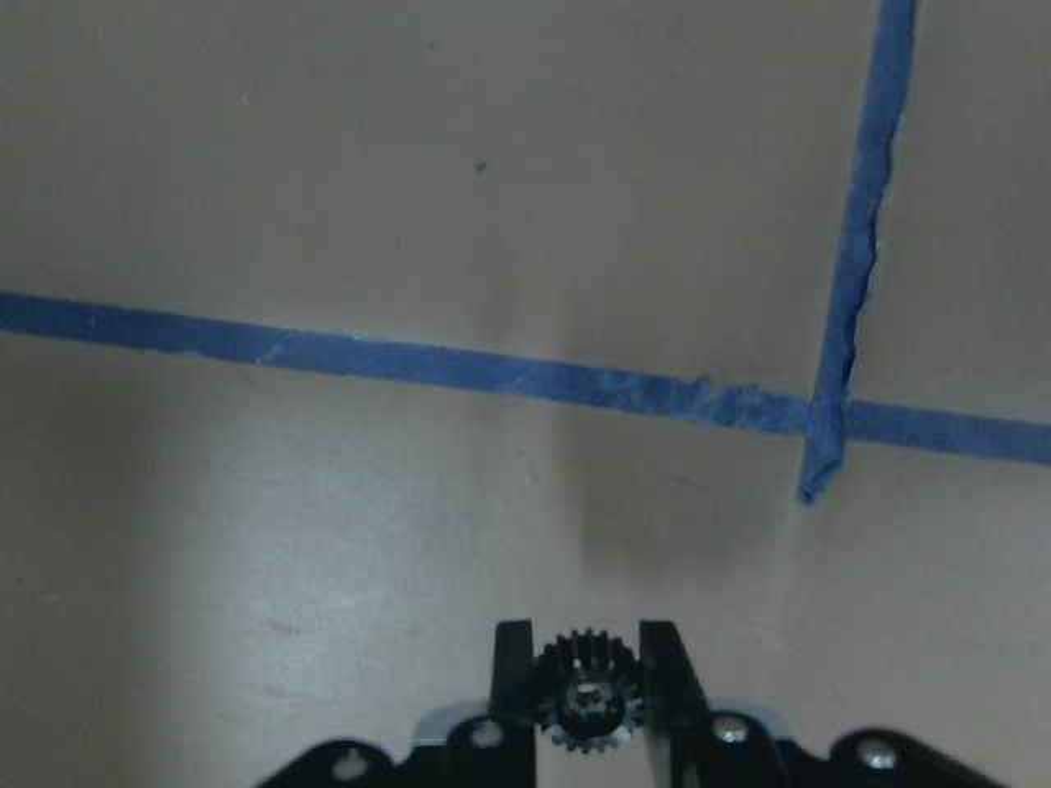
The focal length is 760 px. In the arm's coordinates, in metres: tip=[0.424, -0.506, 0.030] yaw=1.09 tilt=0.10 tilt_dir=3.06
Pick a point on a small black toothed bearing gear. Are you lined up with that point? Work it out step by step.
Small black toothed bearing gear: pixel (588, 710)
Going straight down, the gripper lands at: (584, 668)
Error right in the picture: about 0.000 m
Error up in the picture: about -0.004 m
Picture right, in the arm's axes = (cos(yaw), sin(yaw)) = (cos(1.09), sin(1.09)) = (0.462, 0.887)
Picture up, in the arm's axes = (-sin(yaw), cos(yaw)) = (-0.887, 0.462)
Move = error right * picture right + error up * picture up = 0.000 * (0.462, 0.887) + (-0.004) * (-0.887, 0.462) = (0.004, -0.002) m
Goal = tip + move = (0.424, -0.506) + (0.004, -0.002) = (0.428, -0.508) m
Length of the move = sqrt(0.004^2 + (-0.002)^2) = 0.004 m
Lined up (within 0.02 m)? 0.004 < 0.02, so yes
